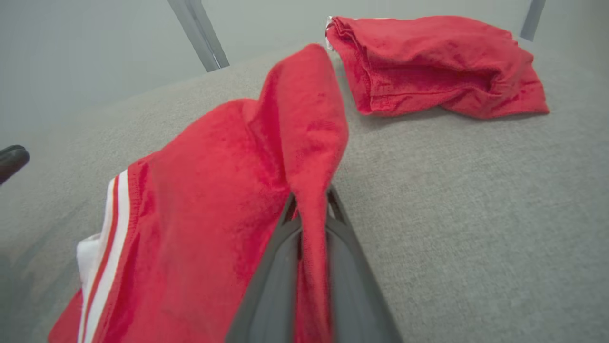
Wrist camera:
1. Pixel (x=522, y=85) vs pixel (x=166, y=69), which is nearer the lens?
pixel (x=522, y=85)
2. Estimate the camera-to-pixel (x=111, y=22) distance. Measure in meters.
0.581
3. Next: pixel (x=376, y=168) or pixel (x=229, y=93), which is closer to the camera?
pixel (x=376, y=168)
